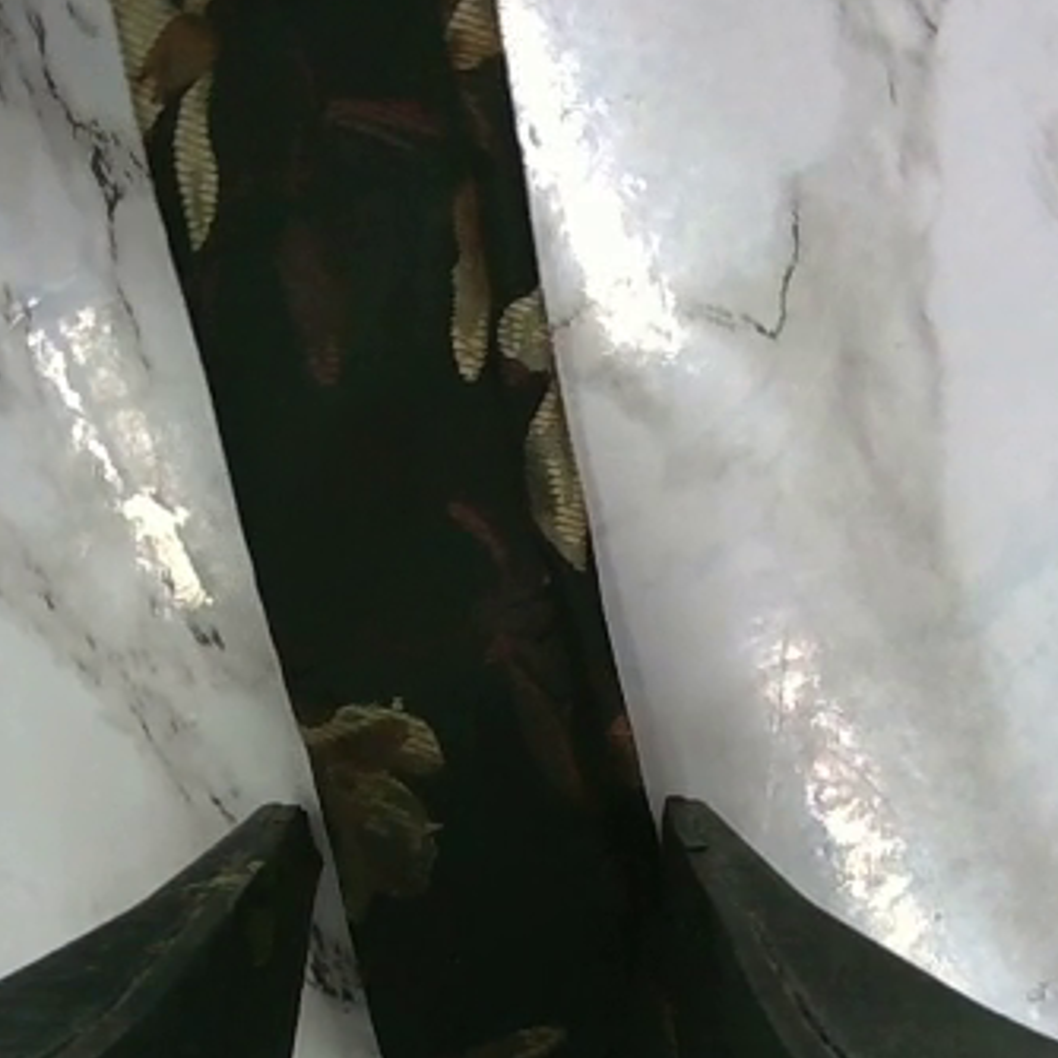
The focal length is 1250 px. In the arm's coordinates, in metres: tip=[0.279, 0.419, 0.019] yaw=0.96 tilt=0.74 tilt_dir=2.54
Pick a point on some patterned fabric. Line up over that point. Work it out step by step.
Patterned fabric: at (308, 39)
Spot straight below the gripper: (480, 829)
Offset right in the image: about -0.017 m
Offset up in the image: about 0.089 m
Image right, in the arm's axes = (cos(yaw), sin(yaw)) = (cos(0.96), sin(0.96)) = (0.574, 0.819)
Image up, in the arm's axes = (-sin(yaw), cos(yaw)) = (-0.819, 0.574)
Move = offset right * image right + offset up * image up = -0.017 * (0.574, 0.819) + 0.089 * (-0.819, 0.574) = (-0.083, 0.037) m
New position = tip + move = (0.279, 0.419) + (-0.083, 0.037) = (0.196, 0.456) m
Length of the move = sqrt((-0.083)^2 + 0.037^2) = 0.091 m
Already lined up (within 0.02 m)? 0.091 >= 0.02, so no
